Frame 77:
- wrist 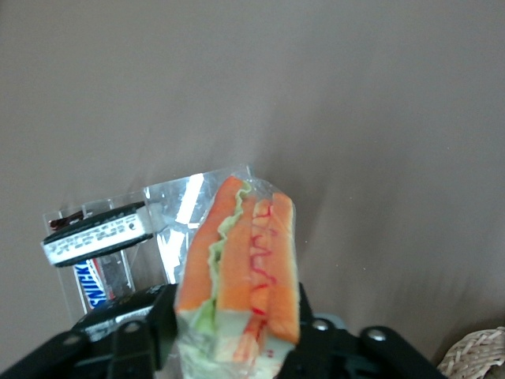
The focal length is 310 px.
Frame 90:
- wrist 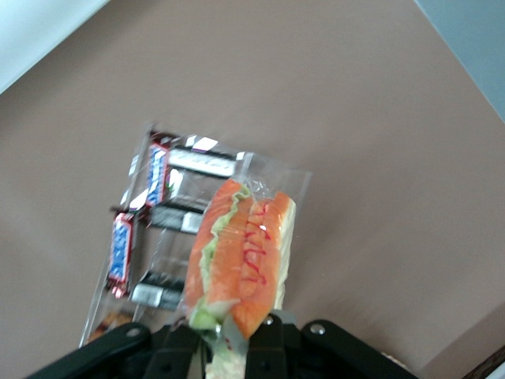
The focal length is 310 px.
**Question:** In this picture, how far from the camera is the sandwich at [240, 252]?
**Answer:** 4.8 inches.

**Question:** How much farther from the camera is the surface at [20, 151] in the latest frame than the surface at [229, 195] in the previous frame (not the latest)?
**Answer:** 12.1 inches.

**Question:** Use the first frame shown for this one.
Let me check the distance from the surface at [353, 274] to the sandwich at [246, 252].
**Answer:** 10.7 inches.

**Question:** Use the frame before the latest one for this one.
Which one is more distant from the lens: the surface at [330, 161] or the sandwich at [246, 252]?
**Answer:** The surface at [330, 161].

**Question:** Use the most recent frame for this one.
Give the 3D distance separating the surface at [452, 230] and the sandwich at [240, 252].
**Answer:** 20.1 inches.

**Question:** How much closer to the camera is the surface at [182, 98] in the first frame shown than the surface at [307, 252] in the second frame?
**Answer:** 5.8 inches.

